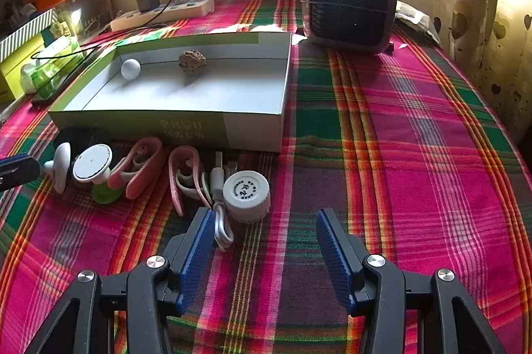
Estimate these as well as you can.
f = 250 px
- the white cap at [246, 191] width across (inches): 1
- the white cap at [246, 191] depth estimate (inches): 5
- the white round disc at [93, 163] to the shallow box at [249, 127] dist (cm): 11
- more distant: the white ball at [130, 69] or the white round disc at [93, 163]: white ball
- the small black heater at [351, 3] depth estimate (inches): 9
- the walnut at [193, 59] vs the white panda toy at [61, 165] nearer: white panda toy
